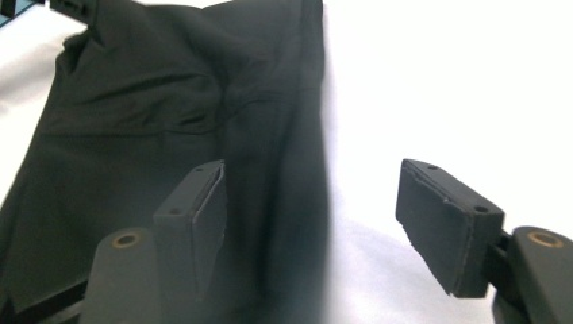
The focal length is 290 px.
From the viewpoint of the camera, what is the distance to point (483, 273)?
0.069m

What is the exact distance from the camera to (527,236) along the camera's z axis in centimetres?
6.4

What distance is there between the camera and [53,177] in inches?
7.62

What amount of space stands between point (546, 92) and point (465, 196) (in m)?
0.142

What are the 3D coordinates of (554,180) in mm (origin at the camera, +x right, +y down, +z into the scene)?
(129, 9, 140)

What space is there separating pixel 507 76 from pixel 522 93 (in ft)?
0.048

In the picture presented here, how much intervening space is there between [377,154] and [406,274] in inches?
2.56

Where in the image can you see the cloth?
[168, 127]

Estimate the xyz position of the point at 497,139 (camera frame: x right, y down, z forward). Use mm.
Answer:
(113, -12, 156)

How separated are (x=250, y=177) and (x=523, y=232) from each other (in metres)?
0.120

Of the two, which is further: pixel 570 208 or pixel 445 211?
pixel 570 208

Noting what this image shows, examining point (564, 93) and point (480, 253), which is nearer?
point (480, 253)

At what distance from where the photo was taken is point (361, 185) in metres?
0.161

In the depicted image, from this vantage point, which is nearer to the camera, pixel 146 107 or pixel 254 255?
pixel 254 255

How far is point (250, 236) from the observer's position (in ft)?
0.500

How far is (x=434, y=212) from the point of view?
80 millimetres

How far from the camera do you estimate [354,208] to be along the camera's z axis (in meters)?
0.154

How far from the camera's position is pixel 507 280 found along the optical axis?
0.206 ft
